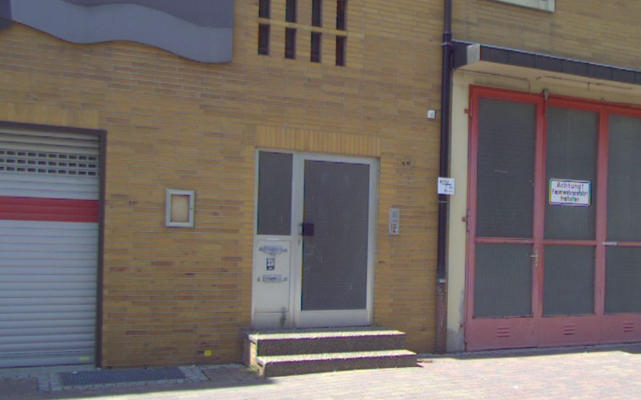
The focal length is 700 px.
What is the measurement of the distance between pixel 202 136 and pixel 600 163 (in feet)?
19.2

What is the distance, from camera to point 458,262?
9243 millimetres

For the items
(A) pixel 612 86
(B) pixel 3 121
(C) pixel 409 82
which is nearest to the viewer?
(B) pixel 3 121

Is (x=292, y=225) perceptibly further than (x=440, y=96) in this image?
No

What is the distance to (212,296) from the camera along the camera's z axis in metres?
8.01

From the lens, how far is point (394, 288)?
29.2ft

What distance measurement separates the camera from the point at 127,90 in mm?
7719

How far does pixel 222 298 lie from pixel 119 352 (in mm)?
1224

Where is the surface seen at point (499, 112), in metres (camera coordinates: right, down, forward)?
(2.47, -1.16, 9.65)

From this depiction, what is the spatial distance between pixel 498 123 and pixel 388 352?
3537 millimetres

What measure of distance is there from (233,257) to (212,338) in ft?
2.99

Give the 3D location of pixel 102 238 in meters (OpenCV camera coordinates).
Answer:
(-2.30, 0.40, 7.62)

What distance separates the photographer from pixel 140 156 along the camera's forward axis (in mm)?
7782

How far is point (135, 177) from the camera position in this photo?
25.4 ft

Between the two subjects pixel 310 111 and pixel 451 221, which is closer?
pixel 310 111

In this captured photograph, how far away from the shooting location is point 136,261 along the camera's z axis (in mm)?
7731

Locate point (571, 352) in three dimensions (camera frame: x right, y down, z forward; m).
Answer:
(3.26, 1.89, 8.84)

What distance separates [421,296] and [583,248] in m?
2.86

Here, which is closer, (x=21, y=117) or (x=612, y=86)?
(x=21, y=117)

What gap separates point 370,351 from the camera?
7843mm

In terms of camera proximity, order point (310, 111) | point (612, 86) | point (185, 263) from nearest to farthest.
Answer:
point (185, 263) < point (310, 111) < point (612, 86)

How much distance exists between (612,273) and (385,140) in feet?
13.9

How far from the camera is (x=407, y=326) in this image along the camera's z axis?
29.2ft
